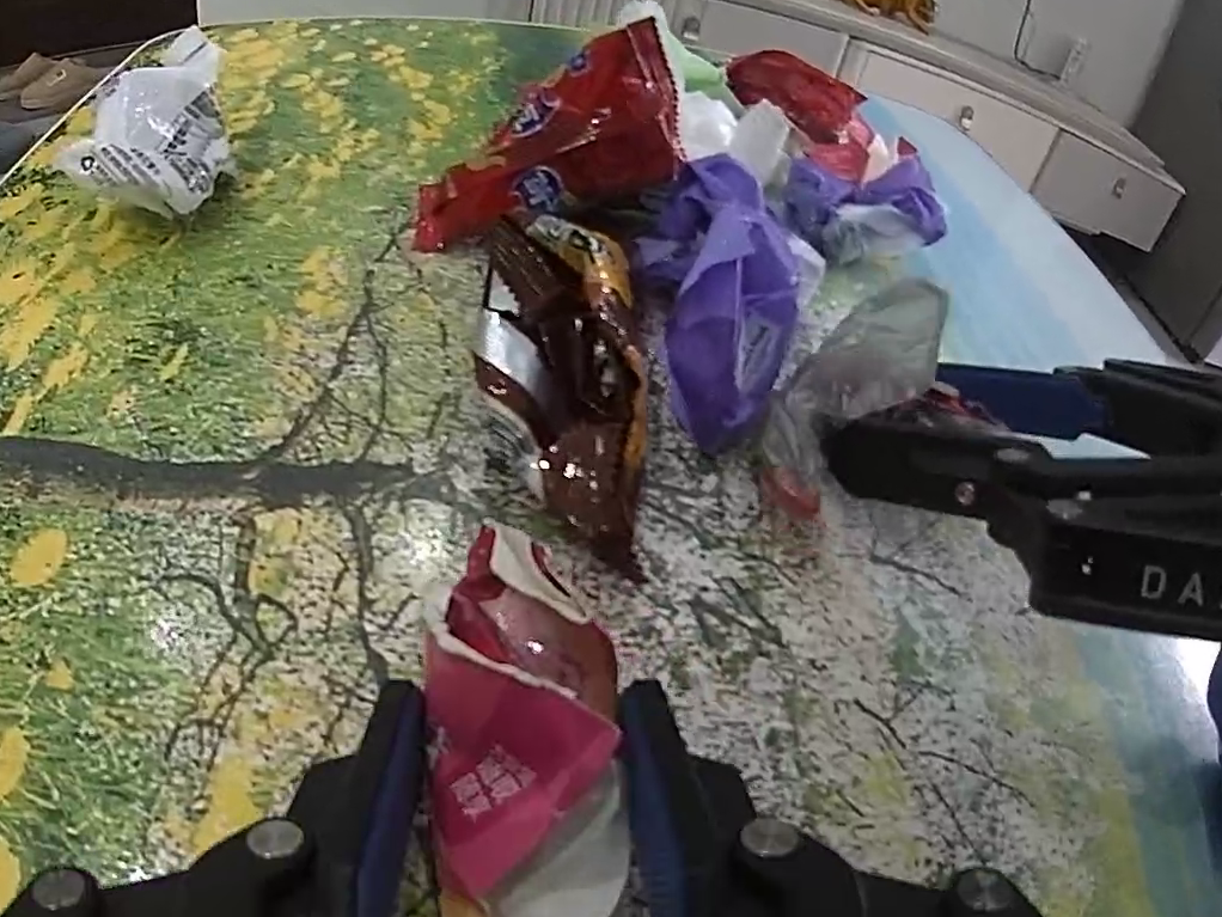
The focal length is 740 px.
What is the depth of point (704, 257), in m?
0.175
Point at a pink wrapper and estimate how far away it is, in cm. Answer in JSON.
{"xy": [523, 756], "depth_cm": 10.5}
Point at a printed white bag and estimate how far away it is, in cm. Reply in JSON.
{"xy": [152, 134], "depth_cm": 20.8}
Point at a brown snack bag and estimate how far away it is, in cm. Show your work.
Position in the image: (582, 385)
Edge pixels: (481, 394), (647, 398)
Size in the image = sqrt((647 - 481)**2 + (398 - 394)**2) = 166 px
Real size ~ 3.9 cm
Distance from the camera = focal length * real size / size in the image = 740 * 3.9 / 166 = 17.4 cm
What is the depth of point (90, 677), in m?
0.128
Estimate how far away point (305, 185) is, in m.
0.246
